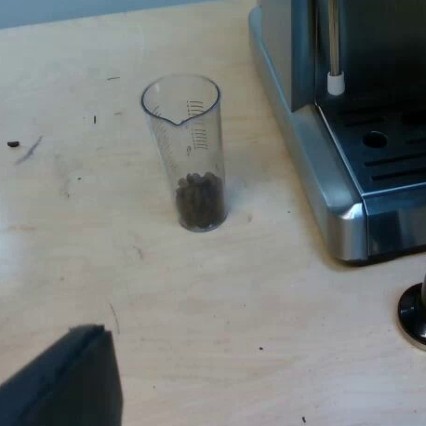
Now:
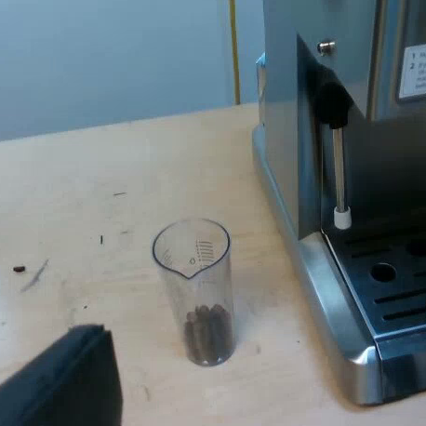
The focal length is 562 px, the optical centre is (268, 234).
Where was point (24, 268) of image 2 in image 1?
[18, 143]
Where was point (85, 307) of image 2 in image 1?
[79, 179]
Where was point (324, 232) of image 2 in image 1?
[317, 104]
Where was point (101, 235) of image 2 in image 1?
[94, 116]
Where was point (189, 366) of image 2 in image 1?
[181, 232]
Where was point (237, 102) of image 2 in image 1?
hidden
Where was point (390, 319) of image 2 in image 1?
[378, 180]
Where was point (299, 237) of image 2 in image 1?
[293, 109]
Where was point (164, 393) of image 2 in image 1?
[156, 254]
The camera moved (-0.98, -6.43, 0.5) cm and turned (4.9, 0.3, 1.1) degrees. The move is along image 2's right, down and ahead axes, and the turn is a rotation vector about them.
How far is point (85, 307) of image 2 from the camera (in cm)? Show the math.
Same point in image 1: (79, 179)
Lens distortion: small
Corrected for the turn = (79, 179) rotated by (-4.9, -0.3, -1.1) degrees = (76, 231)
Disparity in y = 231 - 307 = -76 px
Pixels from centre = 231 - 234 = -3 px
Depth = (focal length · move down - pixels from centre · move ahead) / disparity = (562 · (-6.43) - (-3) · 0.5) / (-76) = (-3613.66 - (-1.5)) / (-76) = -3612.16 / (-76) = 47.5 cm
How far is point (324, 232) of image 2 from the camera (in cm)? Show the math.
Same point in image 1: (317, 104)
Lens distortion: small
Corrected for the turn = (317, 104) rotated by (-4.9, -0.3, -1.1) degrees = (311, 153)
Disparity in y = 153 - 232 = -79 px
Pixels from centre = 153 - 234 = -81 px
Depth = (focal length · move down - pixels from centre · move ahead) / disparity = (562 · (-6.43) - (-81) · 0.5) / (-79) = (-3613.66 - (-40.5)) / (-79) = -3573.16 / (-79) = 45.2 cm
